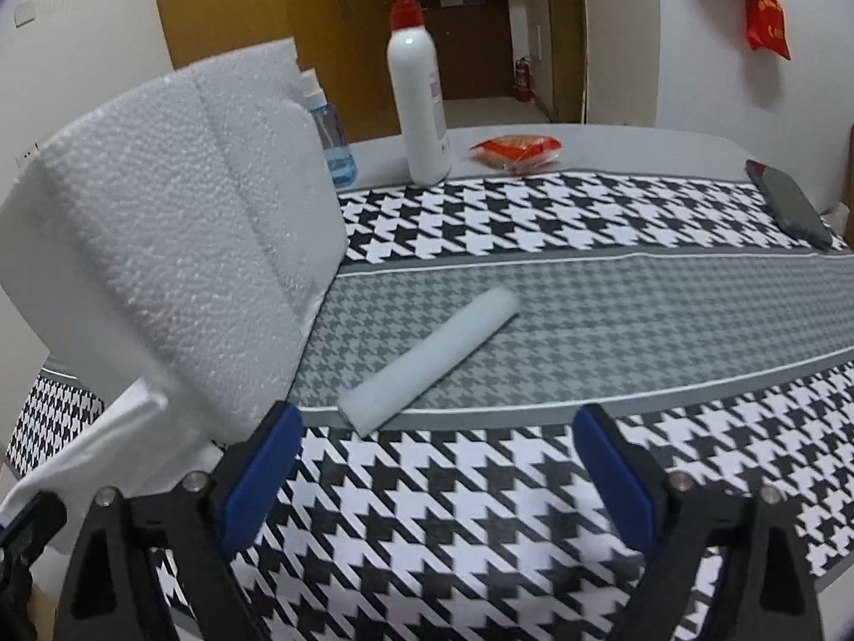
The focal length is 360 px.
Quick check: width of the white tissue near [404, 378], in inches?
0.8
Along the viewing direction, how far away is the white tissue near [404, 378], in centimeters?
16.4
